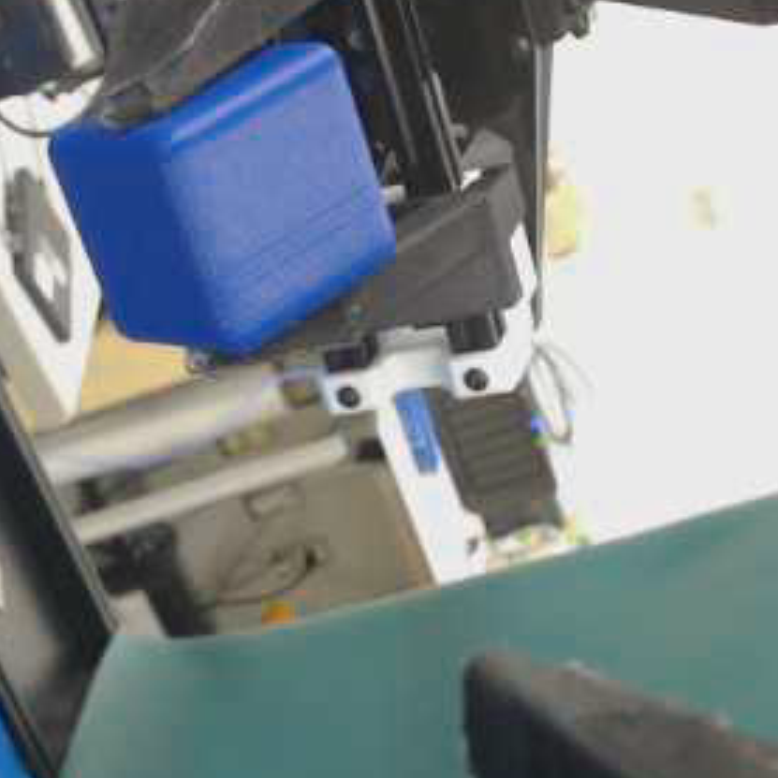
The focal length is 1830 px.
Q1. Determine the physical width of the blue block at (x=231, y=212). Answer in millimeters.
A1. ~50 mm

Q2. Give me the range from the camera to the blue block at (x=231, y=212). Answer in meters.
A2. ~0.289 m

